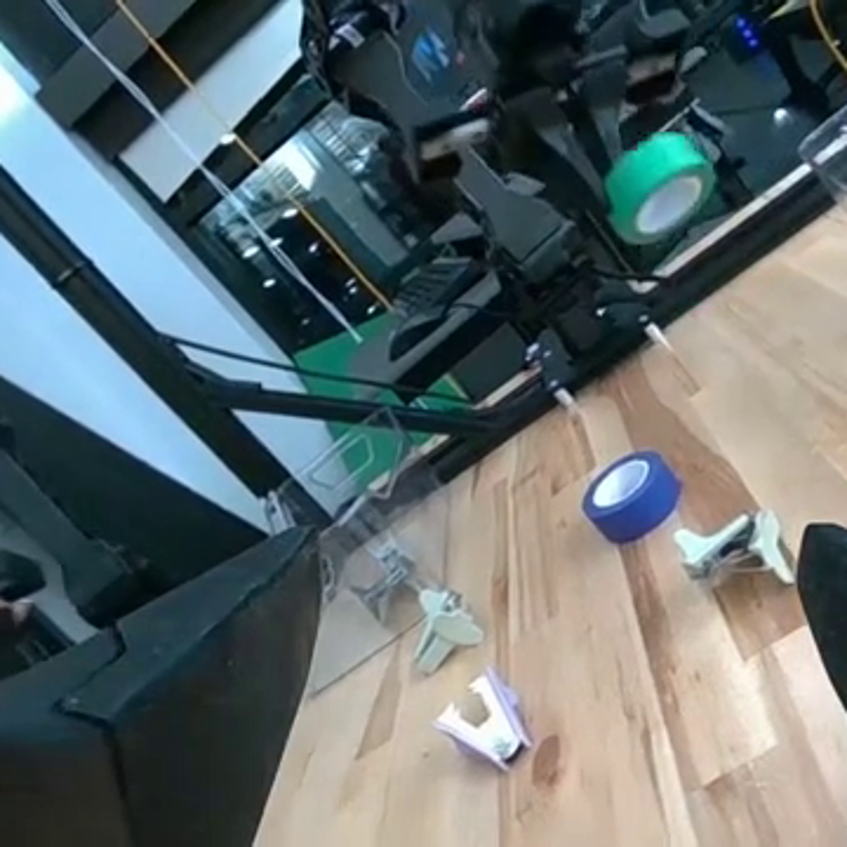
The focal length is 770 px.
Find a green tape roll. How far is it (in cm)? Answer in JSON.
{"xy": [662, 177], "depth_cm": 40.7}
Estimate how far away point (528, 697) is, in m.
0.429
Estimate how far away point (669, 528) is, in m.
0.468
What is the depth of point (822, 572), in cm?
10.3
